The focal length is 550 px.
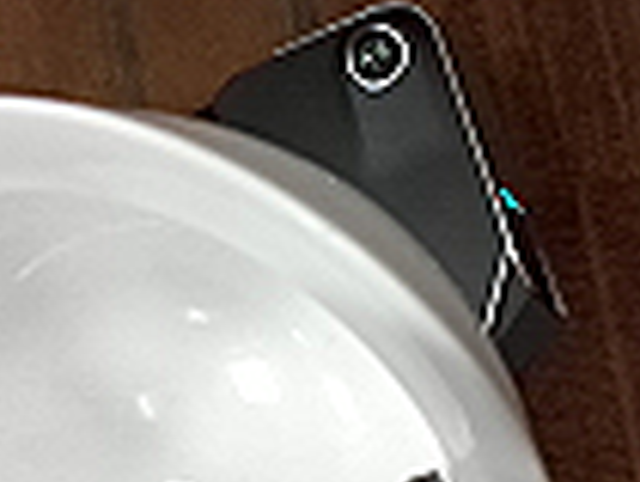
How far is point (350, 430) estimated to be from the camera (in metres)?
0.151

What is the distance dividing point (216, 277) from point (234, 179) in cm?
5.3

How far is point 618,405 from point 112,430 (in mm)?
626

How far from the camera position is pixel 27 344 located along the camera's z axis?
16.5cm

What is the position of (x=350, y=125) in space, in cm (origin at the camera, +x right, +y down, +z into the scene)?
(3.2, -11.7, 56.2)

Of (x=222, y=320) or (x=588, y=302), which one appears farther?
(x=588, y=302)

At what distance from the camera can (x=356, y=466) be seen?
0.493 ft

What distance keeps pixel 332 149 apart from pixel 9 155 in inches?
18.12

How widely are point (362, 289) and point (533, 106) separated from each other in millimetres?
633

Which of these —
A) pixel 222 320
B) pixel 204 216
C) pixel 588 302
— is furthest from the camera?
pixel 588 302

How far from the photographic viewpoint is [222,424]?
16.1cm

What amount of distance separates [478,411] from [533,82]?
64.1cm

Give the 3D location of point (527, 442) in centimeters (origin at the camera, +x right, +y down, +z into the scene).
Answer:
(4.1, 4.0, 10.5)

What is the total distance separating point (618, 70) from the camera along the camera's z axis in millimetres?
620

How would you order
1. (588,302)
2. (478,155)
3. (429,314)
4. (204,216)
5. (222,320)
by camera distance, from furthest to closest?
(588,302), (478,155), (222,320), (204,216), (429,314)

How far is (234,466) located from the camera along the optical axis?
16.0 cm

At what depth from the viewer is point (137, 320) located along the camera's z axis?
16.2 cm

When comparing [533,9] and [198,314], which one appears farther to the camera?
[533,9]

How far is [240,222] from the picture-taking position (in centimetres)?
11.8

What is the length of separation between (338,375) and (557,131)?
1.961ft

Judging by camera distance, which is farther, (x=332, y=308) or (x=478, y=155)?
(x=478, y=155)

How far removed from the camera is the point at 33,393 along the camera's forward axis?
167 millimetres

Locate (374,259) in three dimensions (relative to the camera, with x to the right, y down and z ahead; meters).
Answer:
(0.010, 0.003, 0.102)
